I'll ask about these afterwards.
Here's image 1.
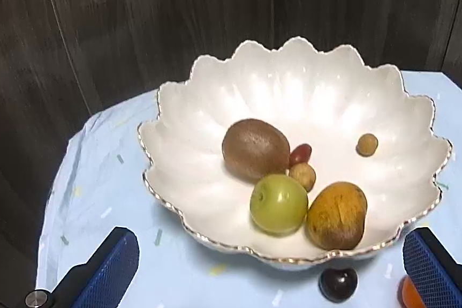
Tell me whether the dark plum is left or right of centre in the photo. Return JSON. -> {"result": "right"}
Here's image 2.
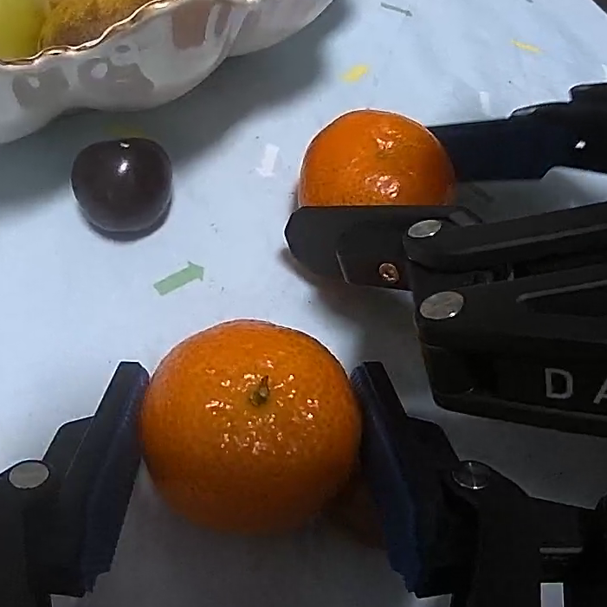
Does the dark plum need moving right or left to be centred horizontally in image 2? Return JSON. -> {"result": "right"}
